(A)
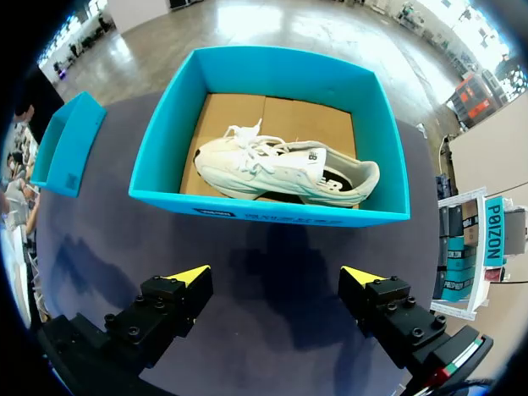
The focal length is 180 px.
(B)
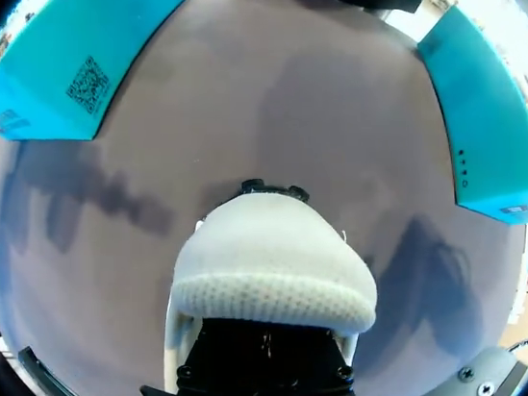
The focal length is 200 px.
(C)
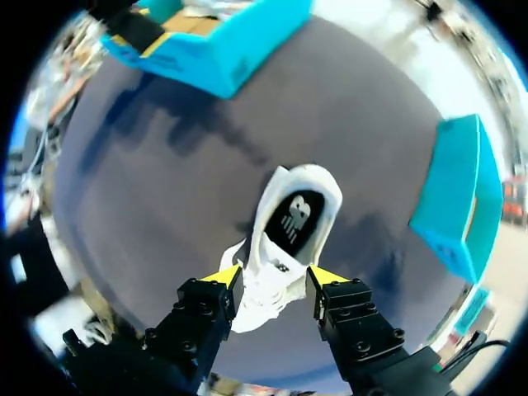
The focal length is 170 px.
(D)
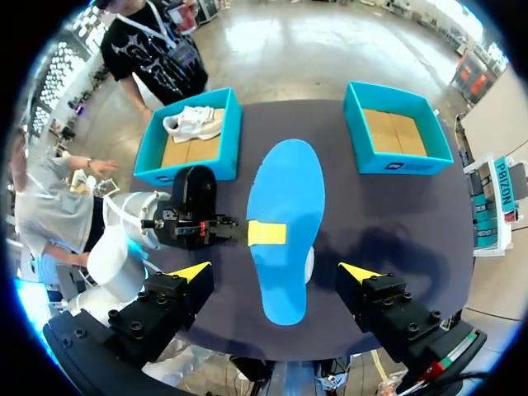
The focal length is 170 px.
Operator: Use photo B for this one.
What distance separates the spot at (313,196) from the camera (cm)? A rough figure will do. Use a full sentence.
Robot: The z-distance from the camera to the spot at (313,196) is 15 centimetres.
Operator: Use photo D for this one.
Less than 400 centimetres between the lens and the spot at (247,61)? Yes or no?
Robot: yes
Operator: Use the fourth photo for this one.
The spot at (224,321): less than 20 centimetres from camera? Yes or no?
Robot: no
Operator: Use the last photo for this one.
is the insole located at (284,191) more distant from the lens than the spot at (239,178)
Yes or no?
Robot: no
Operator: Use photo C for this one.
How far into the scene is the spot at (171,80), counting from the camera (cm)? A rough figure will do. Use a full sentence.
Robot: The camera is separated from the spot at (171,80) by 23 centimetres.
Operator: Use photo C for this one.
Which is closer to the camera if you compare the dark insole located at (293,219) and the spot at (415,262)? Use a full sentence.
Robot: Comparing how far the dark insole located at (293,219) and the spot at (415,262) are from the camera, the nearer is the dark insole located at (293,219).
